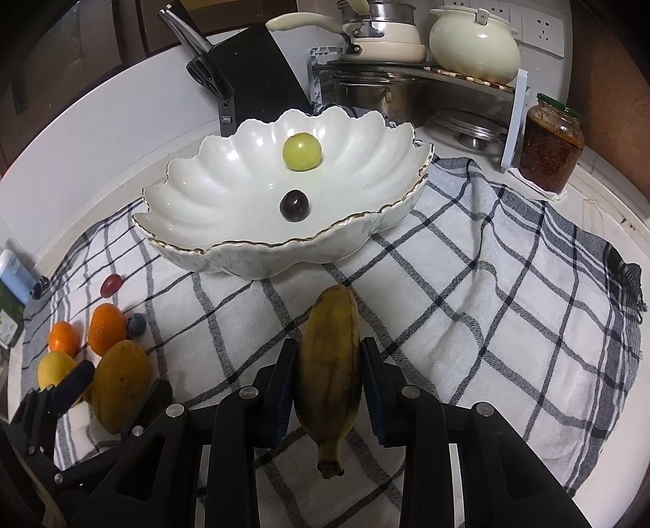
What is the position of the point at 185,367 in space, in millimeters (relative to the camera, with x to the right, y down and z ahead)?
(-105, 65, 154)

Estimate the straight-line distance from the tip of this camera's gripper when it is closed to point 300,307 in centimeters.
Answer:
5.7

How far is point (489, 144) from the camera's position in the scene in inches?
14.16

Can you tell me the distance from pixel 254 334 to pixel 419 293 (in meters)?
0.123

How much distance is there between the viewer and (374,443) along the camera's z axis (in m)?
0.117

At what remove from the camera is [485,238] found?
0.611 feet

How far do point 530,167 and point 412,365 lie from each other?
36.0 centimetres

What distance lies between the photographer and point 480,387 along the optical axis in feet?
0.419

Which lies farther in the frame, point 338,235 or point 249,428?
point 338,235

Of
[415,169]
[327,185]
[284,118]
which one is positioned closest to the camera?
[415,169]

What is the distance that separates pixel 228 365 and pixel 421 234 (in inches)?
7.60

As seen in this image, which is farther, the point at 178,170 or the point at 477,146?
the point at 477,146

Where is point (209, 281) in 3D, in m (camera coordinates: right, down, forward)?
(-0.105, 0.002, 0.204)

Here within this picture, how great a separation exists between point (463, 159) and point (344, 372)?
0.300 metres

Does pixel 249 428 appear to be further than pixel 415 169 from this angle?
No

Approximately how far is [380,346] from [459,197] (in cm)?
19.6

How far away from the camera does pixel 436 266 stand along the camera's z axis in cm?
19.2

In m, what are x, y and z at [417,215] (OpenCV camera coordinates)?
(0.088, -0.063, 0.231)

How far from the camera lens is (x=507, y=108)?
0.319 meters

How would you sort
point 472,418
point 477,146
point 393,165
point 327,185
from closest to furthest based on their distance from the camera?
1. point 472,418
2. point 393,165
3. point 327,185
4. point 477,146

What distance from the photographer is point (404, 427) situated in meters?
0.064

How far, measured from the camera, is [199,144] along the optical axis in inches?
15.33

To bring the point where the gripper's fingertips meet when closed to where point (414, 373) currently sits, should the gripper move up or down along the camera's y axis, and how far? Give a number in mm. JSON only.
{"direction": "down", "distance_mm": 22}

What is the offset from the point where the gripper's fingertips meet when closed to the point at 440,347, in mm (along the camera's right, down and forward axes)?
(72, 8, 19)

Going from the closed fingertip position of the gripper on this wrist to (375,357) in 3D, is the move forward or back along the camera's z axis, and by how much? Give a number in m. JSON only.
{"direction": "back", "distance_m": 0.031}

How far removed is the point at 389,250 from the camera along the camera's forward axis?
20.7 centimetres

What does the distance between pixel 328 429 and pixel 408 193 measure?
0.135 meters
